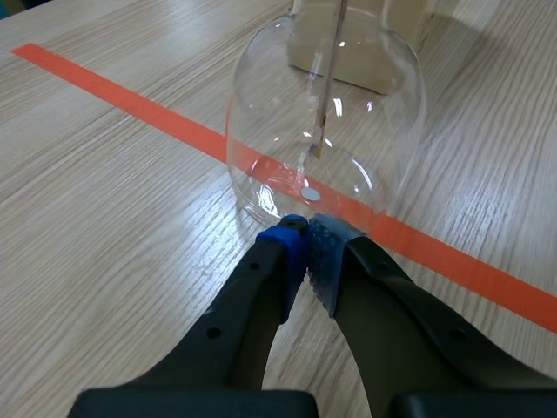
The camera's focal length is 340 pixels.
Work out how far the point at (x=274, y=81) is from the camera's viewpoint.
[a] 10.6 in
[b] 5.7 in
a
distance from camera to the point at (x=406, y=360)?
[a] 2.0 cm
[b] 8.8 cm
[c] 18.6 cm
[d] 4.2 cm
b
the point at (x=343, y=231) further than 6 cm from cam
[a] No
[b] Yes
b
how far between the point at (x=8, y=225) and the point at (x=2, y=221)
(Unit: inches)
0.2 in
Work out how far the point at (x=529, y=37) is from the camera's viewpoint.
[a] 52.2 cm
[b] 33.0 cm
b
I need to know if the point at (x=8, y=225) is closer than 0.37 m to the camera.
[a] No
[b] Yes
b
